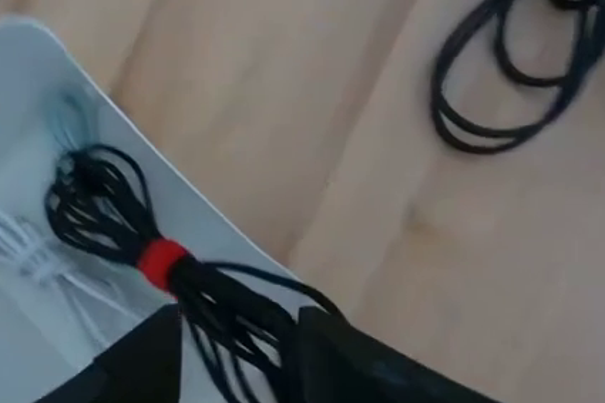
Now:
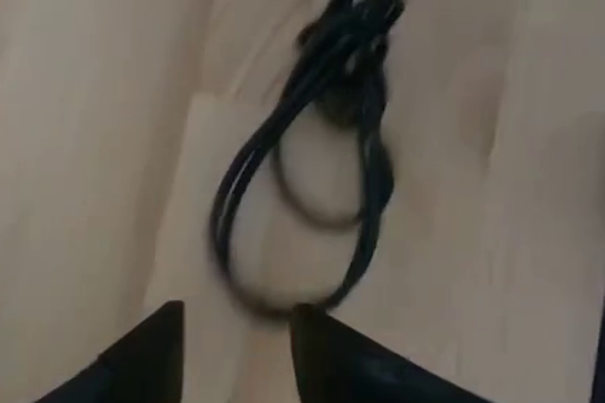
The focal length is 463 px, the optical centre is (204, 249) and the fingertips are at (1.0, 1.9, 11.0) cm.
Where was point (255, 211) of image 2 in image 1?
[466, 69]
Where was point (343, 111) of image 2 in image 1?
out of view
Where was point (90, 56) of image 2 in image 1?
out of view
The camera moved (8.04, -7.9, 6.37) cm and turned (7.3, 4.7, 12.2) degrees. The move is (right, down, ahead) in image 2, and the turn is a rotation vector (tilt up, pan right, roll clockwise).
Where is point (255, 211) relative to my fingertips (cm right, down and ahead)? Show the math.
In image 1: (466, 69)
Lens distortion: small
Corrected for the turn = (466, 69) rotated by (-7.3, -4.7, -12.2) degrees = (374, 96)
Shift in x = 374 - 255 = 119 px
Pixels from centre = 374 - 204 = 170 px
Depth = (focal length · move right - pixels from centre · move ahead) / shift = (463 · 8.04 - 170 · 6.37) / 119 = (3722.52 - 1082.9) / 119 = 2639.62 / 119 = 22.2 cm
Right of the camera = (x - centre x) · depth / focal length = (255 - 204) · 22.2 / 463 = 2.4 cm
Down from the camera = (y - centre y) · depth / focal length = (211 - 249) · 22.2 / 463 = -1.8 cm
Offset = (right, down, depth) - fingertips = (2.4, -1.8, 22.2) - (1.0, 1.9, 11.0) = (1.4, -3.7, 11.2) cm
Would the fingertips close on that exact spot? no
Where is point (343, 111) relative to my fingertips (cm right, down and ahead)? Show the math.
In image 1: out of view, so can't triangulate
Depth ≈ 20.8 cm
Right of the camera = (x - centre x) · depth / focal length = (343 - 204) · 20.8 / 463 = 6.2 cm
Down from the camera = (y - centre y) · depth / focal length = (111 - 249) · 20.8 / 463 = -6.2 cm
Offset = (right, down, depth) - fingertips = (6.2, -6.2, 20.8) - (1.0, 1.9, 11.0) = (5.2, -8.1, 9.8) cm
Would the fingertips close on that exact spot? no
